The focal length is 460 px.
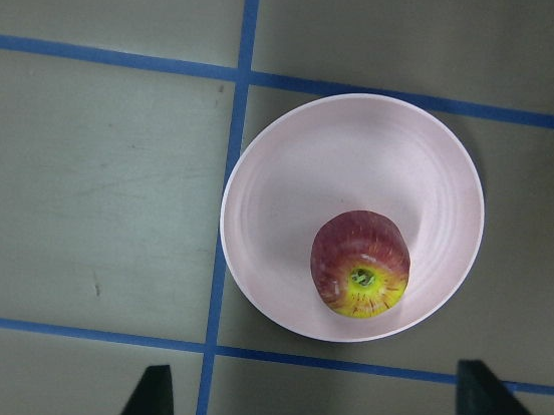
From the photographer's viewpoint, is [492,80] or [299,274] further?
[299,274]

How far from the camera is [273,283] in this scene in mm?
345

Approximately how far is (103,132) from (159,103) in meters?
0.045

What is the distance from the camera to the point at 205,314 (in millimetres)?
361

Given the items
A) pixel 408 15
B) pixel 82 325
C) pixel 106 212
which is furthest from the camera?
pixel 82 325

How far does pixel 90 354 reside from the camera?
374 millimetres

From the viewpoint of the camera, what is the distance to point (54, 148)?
324 mm

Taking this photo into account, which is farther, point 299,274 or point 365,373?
point 365,373

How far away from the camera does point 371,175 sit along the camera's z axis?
323mm

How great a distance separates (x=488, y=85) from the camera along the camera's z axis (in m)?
0.307

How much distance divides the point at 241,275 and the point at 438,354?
170 millimetres

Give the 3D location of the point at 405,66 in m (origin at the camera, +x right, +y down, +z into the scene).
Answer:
(0.085, -0.093, 0.304)

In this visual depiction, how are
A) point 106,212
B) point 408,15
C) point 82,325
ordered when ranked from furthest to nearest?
1. point 82,325
2. point 106,212
3. point 408,15

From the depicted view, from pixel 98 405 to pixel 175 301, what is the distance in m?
0.121

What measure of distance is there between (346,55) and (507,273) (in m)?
0.200

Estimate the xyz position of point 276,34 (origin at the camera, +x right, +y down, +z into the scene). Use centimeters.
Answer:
(0.0, -11.2, 29.9)

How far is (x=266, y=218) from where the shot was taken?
13.05 inches

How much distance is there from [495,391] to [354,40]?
23.6 cm

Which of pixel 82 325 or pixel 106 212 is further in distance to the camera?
pixel 82 325

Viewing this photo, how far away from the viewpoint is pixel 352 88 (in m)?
0.309

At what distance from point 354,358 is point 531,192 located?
18.2cm

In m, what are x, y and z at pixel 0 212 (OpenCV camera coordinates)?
(-0.203, 0.003, 0.340)

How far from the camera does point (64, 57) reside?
1.003 feet
